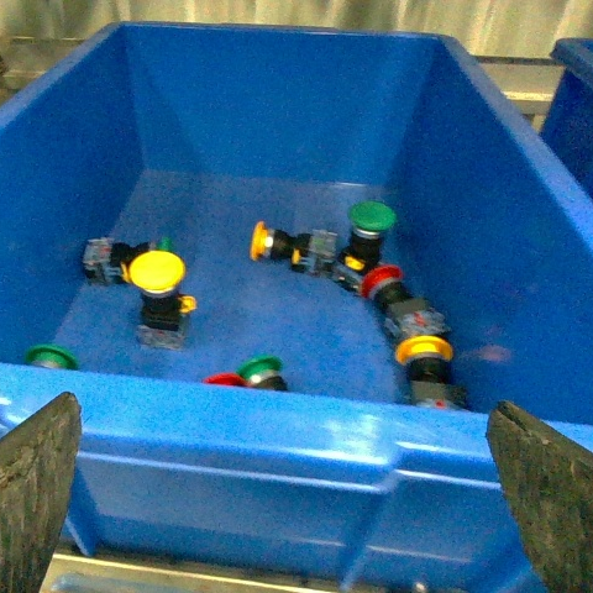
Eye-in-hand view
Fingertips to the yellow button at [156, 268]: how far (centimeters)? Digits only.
26.9
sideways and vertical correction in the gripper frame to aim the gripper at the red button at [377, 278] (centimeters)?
right: 11.3; down: 12.0
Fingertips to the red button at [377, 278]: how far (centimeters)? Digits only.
33.6
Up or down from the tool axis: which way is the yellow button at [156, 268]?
down
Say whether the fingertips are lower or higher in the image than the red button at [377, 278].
lower
